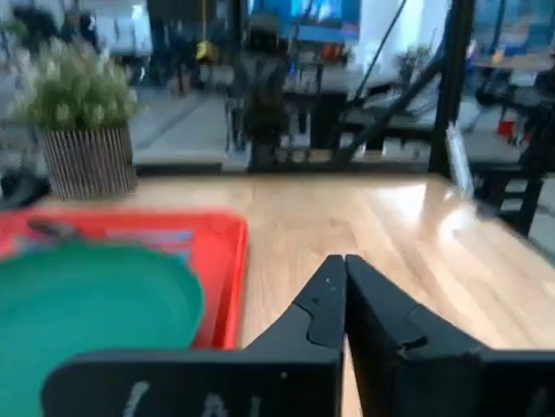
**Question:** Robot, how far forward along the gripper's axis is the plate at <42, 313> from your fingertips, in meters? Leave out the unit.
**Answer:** 0.188

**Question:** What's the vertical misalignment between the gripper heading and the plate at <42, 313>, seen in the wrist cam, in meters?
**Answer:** 0.146 down

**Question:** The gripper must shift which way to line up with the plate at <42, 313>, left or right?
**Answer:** left

